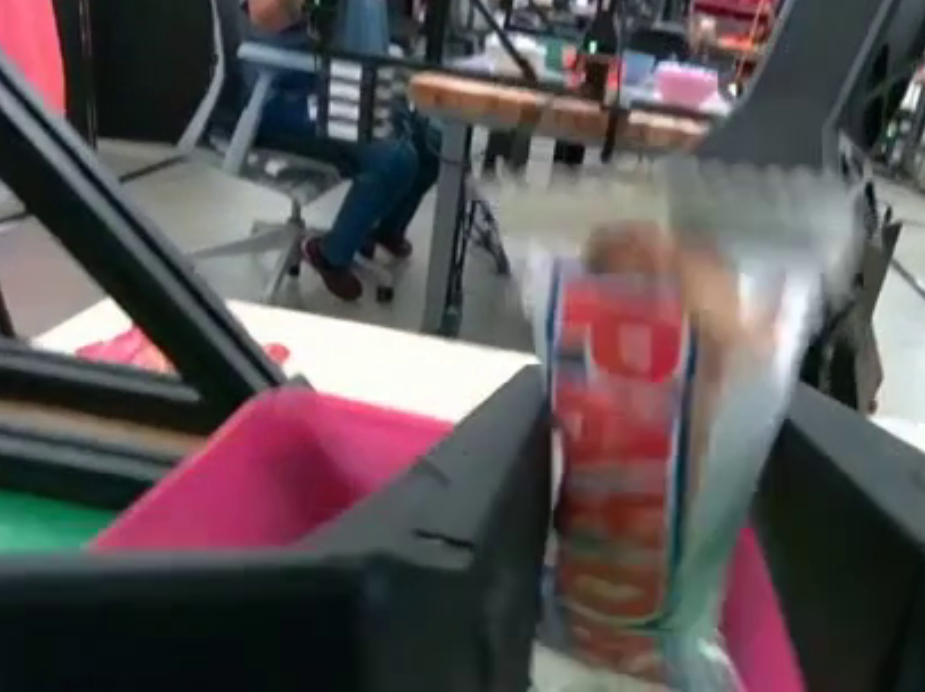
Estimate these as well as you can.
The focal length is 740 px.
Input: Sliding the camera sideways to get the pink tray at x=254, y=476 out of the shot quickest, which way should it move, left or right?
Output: right
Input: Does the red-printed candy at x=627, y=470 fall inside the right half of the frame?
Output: yes
